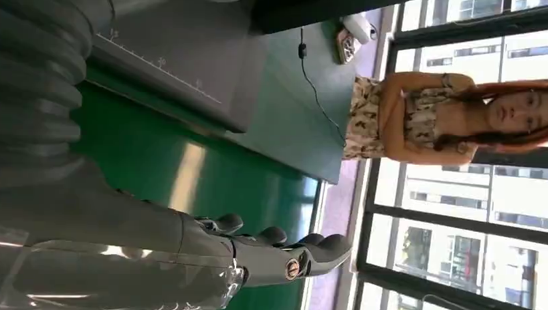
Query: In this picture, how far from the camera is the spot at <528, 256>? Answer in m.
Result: The depth is 2.139 m.
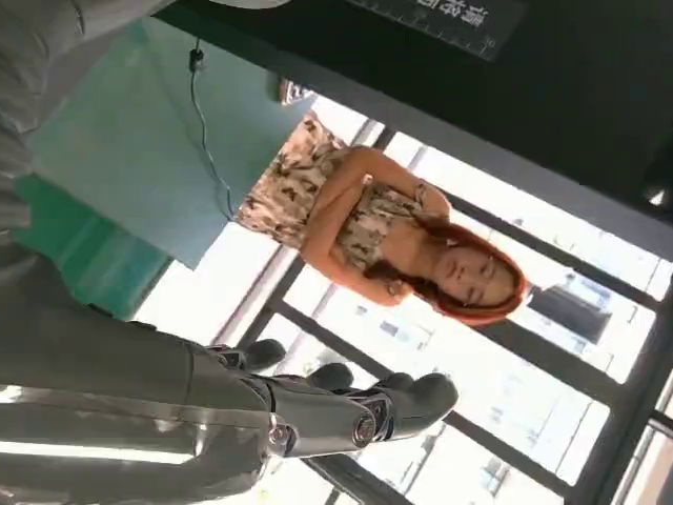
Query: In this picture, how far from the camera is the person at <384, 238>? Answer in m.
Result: The depth is 1.147 m.
